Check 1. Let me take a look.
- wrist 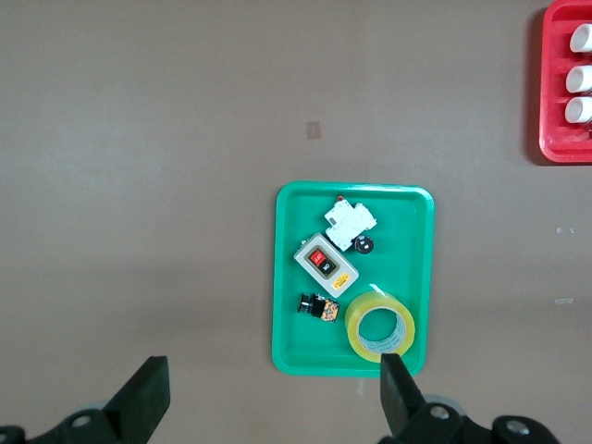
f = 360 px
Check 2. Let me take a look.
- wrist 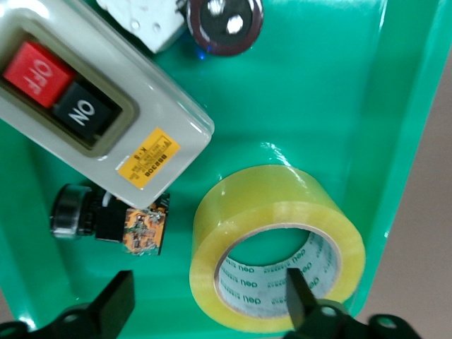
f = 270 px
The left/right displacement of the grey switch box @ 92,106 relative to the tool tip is 2 inches left.
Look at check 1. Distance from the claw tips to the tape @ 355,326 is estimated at 18 inches.
